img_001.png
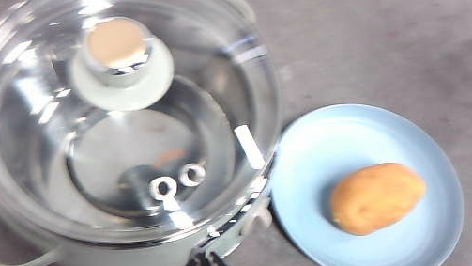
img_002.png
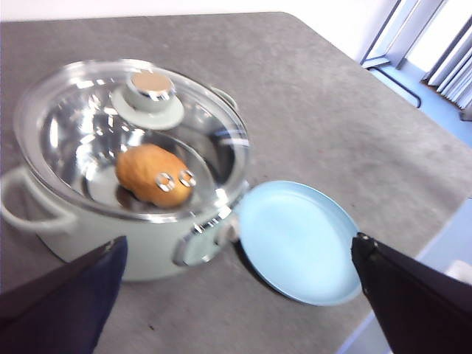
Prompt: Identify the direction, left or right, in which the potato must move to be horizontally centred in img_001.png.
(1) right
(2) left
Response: (2) left

